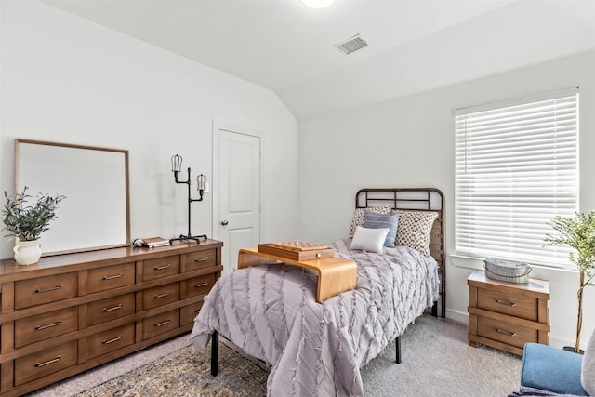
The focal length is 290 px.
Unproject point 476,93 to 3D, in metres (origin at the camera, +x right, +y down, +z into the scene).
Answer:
(1.87, -1.10, 3.00)

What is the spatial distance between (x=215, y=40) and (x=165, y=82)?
730 millimetres

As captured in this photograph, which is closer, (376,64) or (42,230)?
(42,230)

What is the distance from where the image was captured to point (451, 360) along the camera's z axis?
233 cm

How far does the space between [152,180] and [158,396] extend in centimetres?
197

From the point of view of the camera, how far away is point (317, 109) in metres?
4.28

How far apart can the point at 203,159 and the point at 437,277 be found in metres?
2.93

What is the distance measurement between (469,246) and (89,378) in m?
3.59

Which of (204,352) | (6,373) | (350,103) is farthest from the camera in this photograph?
(350,103)

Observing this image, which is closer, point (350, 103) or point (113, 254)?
point (113, 254)

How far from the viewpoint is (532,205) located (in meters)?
2.68

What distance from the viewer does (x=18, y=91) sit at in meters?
2.26

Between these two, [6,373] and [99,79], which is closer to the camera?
[6,373]

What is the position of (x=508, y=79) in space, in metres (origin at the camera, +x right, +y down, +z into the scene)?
(2.06, -1.16, 2.81)

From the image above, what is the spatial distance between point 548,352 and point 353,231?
216cm

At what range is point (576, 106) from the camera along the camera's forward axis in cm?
248

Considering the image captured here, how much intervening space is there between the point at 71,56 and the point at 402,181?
3.58 metres

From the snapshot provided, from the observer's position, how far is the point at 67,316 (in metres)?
2.06

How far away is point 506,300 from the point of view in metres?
2.41

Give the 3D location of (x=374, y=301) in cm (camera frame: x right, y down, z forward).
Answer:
(50, 68, 188)

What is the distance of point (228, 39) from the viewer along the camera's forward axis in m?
2.88

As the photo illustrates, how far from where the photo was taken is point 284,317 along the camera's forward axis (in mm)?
1638

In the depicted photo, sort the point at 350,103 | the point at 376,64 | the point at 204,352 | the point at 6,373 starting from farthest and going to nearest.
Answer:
the point at 350,103, the point at 376,64, the point at 204,352, the point at 6,373
